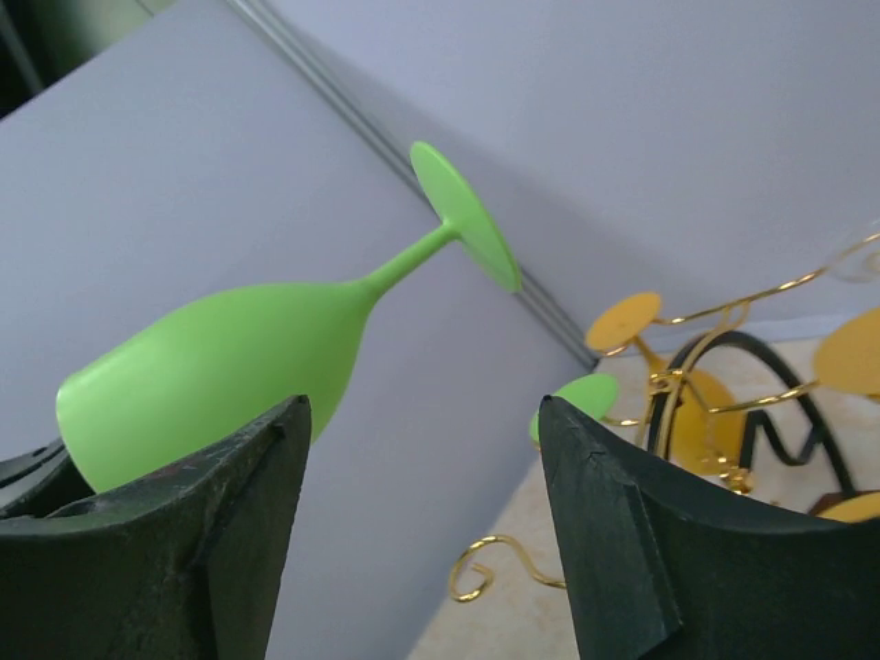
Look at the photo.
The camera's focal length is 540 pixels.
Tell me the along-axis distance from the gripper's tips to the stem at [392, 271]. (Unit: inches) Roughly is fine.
approx. 4 inches
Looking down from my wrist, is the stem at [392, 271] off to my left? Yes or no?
yes
